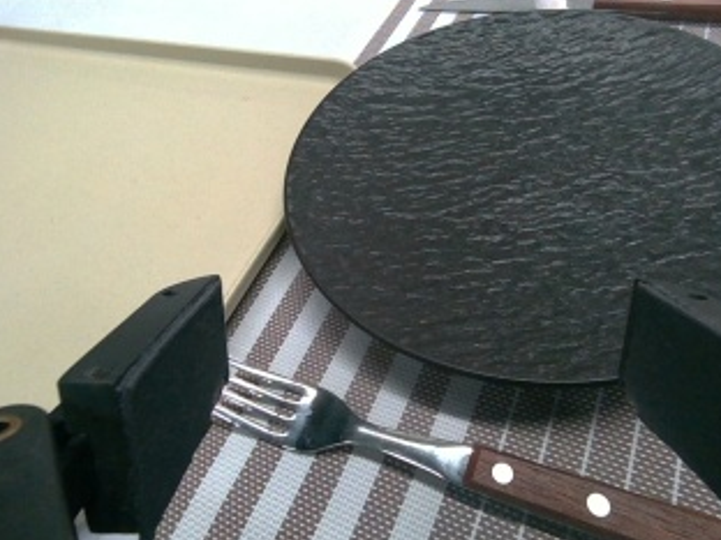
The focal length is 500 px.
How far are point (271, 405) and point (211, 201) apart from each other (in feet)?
0.390

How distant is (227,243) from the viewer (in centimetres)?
24.0

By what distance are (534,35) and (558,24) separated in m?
0.013

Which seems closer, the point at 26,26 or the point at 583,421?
the point at 583,421

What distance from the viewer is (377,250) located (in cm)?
19.8

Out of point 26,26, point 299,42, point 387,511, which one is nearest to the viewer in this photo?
point 387,511

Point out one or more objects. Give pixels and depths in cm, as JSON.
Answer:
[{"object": "fork", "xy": [350, 425], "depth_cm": 17.6}]

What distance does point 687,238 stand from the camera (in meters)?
0.177

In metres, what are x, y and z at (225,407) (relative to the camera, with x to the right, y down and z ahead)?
(-0.051, 0.052, 0.190)

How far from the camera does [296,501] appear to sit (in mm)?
168

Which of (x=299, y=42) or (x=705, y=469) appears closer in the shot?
(x=705, y=469)

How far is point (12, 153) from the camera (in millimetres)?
321

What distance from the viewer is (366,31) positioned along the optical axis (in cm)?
32.7

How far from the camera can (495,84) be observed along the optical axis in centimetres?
24.5

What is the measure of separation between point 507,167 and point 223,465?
165mm

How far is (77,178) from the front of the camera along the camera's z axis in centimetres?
29.3

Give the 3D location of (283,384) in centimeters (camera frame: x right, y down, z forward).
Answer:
(-2.9, 4.3, 19.0)

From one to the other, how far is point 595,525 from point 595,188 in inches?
4.96
